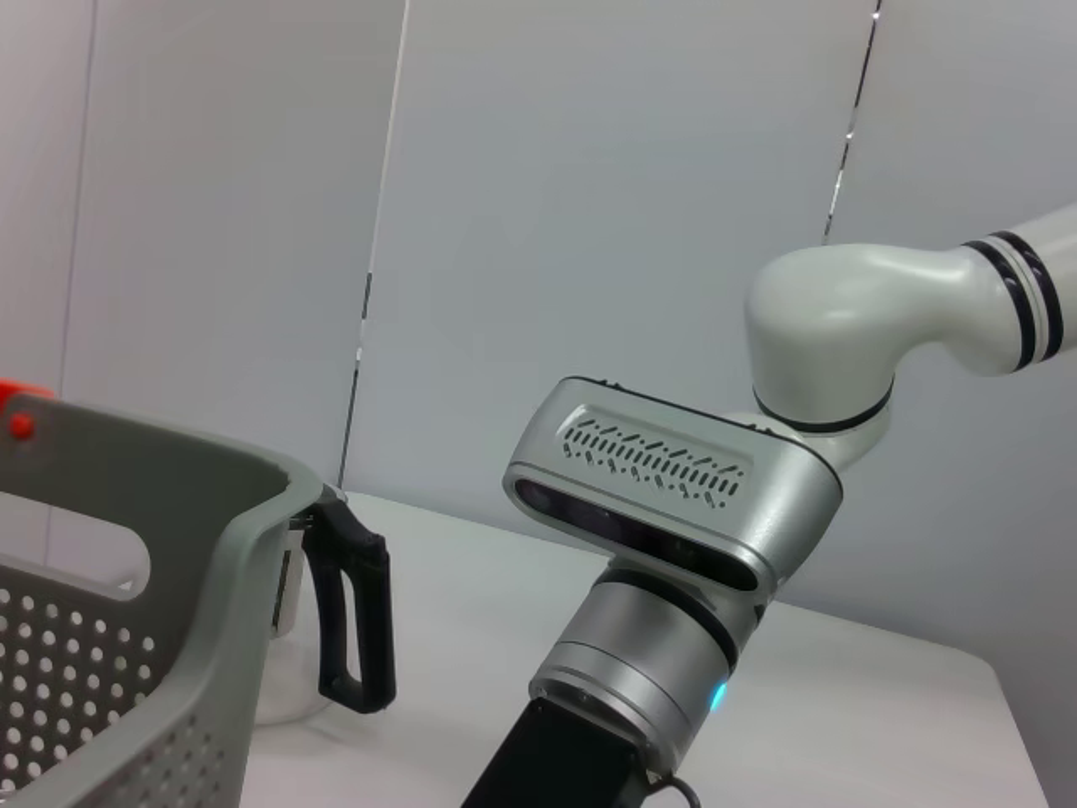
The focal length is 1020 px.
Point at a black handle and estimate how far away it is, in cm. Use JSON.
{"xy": [339, 546], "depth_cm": 51.3}
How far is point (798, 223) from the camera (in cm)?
84.9
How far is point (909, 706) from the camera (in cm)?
71.8
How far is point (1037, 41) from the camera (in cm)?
79.1
